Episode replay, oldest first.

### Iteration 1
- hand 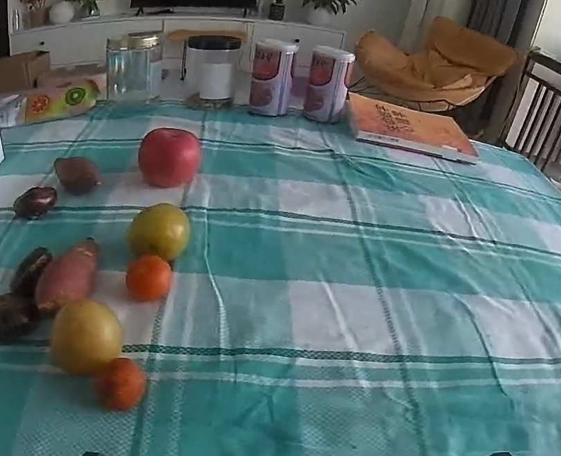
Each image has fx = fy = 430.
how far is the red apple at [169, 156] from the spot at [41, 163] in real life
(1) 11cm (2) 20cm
2
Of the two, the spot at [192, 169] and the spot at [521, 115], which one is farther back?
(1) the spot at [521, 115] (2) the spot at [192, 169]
1
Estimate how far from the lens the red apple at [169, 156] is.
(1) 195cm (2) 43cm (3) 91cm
2
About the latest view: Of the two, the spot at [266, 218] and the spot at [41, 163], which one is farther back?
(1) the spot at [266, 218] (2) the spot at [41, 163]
2

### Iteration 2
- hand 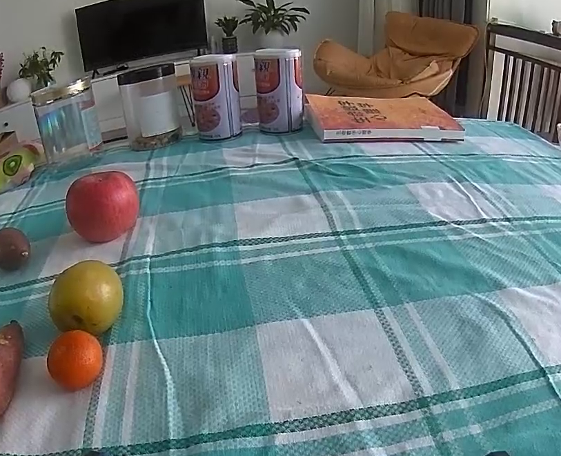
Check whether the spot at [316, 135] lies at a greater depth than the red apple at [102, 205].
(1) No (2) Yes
2

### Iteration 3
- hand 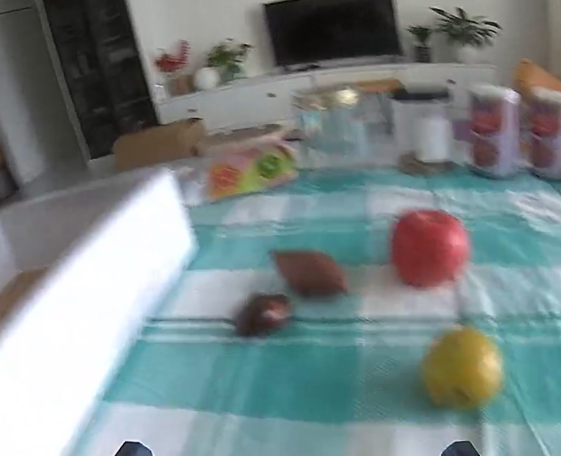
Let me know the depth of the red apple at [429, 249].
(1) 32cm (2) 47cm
1
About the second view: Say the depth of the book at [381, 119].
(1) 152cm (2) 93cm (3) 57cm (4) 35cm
3
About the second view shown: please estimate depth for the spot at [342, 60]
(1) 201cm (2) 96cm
1
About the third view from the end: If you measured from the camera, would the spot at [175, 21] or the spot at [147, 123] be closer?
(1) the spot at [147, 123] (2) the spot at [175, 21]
1
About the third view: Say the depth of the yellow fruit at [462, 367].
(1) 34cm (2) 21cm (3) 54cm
2
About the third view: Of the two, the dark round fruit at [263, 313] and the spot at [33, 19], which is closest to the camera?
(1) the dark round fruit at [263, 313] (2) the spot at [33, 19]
1
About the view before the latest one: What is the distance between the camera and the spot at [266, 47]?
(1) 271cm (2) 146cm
1
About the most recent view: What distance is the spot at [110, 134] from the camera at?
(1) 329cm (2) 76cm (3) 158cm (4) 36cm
1
